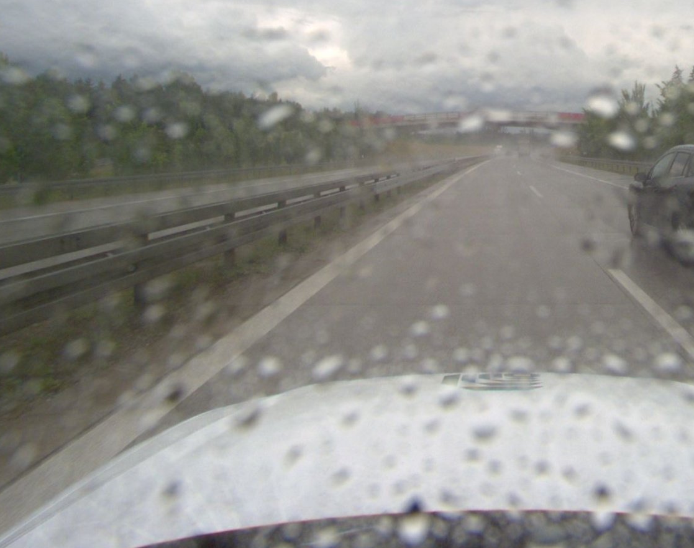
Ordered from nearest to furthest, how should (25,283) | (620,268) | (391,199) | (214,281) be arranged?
(25,283)
(620,268)
(214,281)
(391,199)

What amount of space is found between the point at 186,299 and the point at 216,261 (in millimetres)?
2801

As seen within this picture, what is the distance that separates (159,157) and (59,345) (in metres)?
32.9

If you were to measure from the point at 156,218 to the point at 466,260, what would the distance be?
384 cm

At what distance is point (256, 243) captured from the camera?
11.6 meters

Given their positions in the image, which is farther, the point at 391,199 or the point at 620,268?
the point at 391,199

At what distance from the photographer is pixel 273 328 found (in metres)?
5.69

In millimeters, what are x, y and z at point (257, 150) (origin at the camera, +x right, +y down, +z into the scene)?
(-6766, -9658, 49215)

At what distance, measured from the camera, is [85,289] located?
5612mm

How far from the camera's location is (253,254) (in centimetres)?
951

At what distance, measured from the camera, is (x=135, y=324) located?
5.88m

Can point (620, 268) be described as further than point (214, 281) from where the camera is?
No

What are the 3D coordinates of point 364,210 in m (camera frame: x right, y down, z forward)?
(0.52, -1.63, 15.85)

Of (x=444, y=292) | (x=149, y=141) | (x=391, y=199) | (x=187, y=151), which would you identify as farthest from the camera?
(x=187, y=151)

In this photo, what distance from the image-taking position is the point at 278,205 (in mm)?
10247

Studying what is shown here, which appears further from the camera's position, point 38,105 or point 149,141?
point 149,141

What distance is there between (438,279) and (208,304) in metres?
2.46

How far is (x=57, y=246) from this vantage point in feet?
18.3

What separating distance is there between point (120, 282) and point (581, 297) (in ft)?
13.8

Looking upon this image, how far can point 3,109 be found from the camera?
85.3 feet

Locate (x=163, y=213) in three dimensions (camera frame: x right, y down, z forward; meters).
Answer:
(-1.54, -0.57, 5.79)

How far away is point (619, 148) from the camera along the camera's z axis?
159ft

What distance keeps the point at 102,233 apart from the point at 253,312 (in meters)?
1.46
